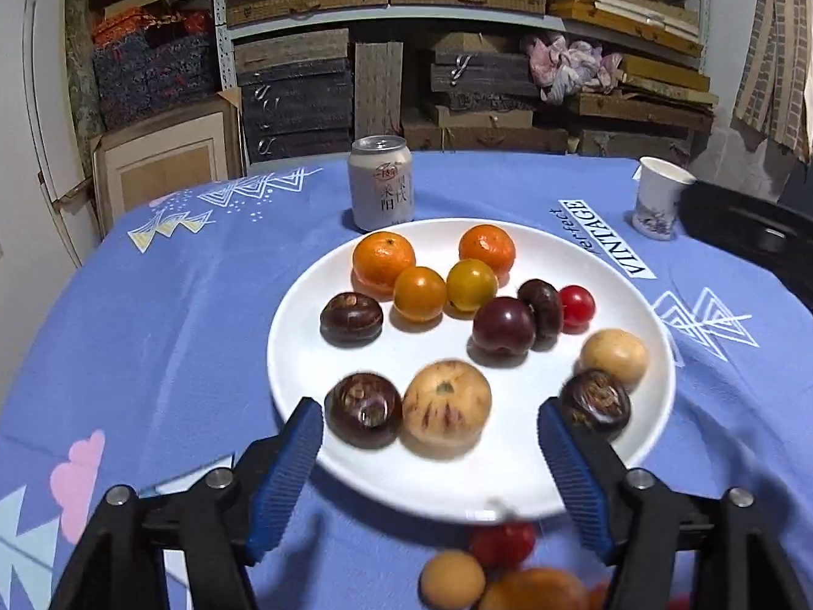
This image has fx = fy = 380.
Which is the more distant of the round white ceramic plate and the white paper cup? The white paper cup.
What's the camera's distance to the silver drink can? 34.2 cm.
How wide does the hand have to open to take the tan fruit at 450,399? 4.3 cm.
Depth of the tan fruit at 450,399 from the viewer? 17.6 cm.
